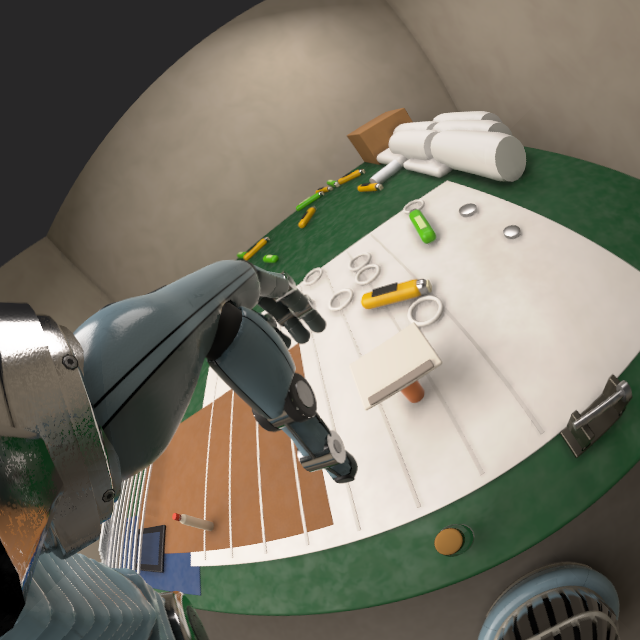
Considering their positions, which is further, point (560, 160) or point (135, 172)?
point (135, 172)

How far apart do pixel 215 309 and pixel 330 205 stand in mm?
1859

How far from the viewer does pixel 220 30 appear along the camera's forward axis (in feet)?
4.616

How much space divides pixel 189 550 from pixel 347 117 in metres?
3.097

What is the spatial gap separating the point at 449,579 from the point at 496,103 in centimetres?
296.6

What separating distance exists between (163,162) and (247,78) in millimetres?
1094

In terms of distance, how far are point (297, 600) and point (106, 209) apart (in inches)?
129.08

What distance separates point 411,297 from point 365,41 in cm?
269.3

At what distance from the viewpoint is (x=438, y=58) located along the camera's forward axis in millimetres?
1669

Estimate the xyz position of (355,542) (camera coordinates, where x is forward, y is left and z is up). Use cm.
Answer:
(42.9, -7.0, -44.1)

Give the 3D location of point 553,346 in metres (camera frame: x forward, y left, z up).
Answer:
(0.426, -0.471, -0.053)

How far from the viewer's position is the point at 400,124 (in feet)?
5.309

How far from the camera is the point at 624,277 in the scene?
1.173 ft

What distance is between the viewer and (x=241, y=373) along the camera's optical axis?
10.5cm

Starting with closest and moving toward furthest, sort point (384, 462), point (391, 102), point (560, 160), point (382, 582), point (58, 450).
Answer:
point (58, 450) → point (382, 582) → point (384, 462) → point (560, 160) → point (391, 102)

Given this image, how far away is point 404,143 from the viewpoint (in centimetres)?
133.4

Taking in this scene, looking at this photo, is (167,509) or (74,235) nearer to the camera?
(167,509)

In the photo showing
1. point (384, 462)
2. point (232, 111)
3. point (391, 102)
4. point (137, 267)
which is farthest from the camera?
point (137, 267)

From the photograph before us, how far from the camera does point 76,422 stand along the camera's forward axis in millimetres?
37

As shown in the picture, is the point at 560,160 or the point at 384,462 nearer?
the point at 384,462

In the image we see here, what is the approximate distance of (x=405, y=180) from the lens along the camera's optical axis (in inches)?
53.12

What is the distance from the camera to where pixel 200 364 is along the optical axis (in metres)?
0.081

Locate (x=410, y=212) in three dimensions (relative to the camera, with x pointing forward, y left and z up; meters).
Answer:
(1.002, -0.354, 0.421)
